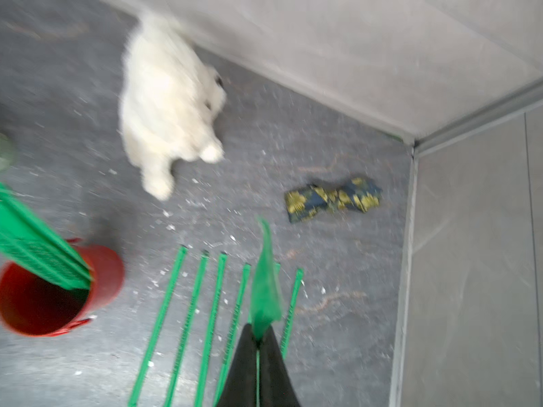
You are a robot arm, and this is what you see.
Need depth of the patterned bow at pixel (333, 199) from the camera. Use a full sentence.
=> Along the camera's viewing axis, the patterned bow at pixel (333, 199) is 46.2cm out.
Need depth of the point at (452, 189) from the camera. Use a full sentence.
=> Along the camera's viewing axis, the point at (452, 189) is 55.2cm out.
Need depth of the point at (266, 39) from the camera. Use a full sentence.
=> Along the camera's viewing axis, the point at (266, 39) is 46.8cm out.
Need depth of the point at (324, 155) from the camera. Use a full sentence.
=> Along the camera's viewing axis, the point at (324, 155) is 51.7cm out.
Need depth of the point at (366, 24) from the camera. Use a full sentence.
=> Along the camera's viewing axis, the point at (366, 24) is 40.5cm out.
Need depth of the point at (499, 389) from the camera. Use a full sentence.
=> Along the camera's viewing axis, the point at (499, 389) is 39.8cm out.
